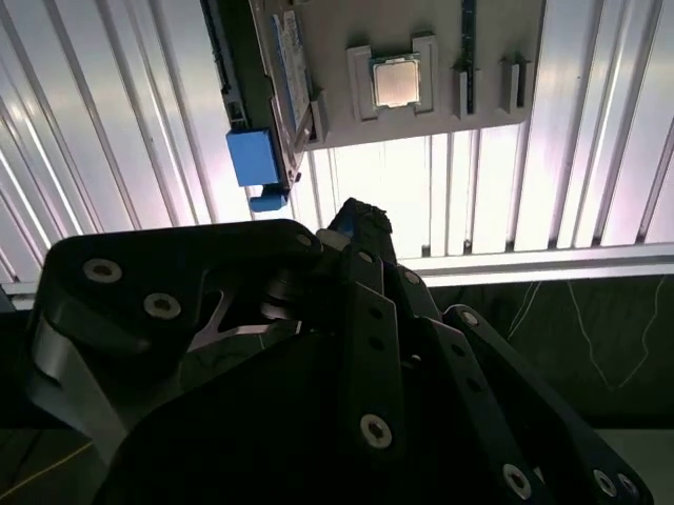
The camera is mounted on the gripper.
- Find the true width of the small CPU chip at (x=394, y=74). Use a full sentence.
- The breadth of the small CPU chip at (x=394, y=74) is about 3.4 cm.
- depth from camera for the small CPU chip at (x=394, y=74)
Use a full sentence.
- The estimated depth of the small CPU chip at (x=394, y=74) from the camera is 30.6 cm.
